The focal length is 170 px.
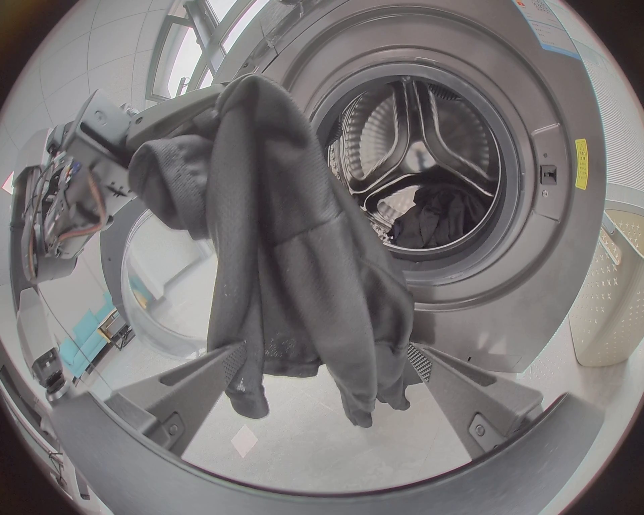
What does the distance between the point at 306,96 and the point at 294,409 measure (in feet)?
2.385

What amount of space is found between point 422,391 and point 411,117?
0.689 m

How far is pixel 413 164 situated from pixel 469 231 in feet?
0.819

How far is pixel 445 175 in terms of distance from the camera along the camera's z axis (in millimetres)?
360

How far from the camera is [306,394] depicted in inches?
17.67

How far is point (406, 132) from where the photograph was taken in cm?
35.5

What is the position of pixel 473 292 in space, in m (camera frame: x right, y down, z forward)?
(0.242, 0.057, 0.221)

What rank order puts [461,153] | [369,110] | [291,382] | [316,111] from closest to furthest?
[316,111] → [461,153] → [369,110] → [291,382]

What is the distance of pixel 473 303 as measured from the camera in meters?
0.226

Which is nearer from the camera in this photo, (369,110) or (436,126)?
(436,126)

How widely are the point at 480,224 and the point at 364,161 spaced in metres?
0.384

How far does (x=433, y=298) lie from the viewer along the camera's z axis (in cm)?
27.7

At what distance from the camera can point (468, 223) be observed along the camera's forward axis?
260mm

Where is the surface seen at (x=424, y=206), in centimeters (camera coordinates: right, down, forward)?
(22.6, -11.2, 34.3)

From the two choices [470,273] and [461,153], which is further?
[461,153]

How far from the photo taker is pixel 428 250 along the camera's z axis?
0.307 metres

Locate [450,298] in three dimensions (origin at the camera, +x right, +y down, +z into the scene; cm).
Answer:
(22.1, 7.2, 25.3)

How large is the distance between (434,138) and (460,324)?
419 mm

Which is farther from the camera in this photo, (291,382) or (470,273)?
(291,382)

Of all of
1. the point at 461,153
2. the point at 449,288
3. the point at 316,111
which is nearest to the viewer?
the point at 316,111

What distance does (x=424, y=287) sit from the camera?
27.6 cm

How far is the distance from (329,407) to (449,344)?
35.8 centimetres

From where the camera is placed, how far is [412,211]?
373 millimetres
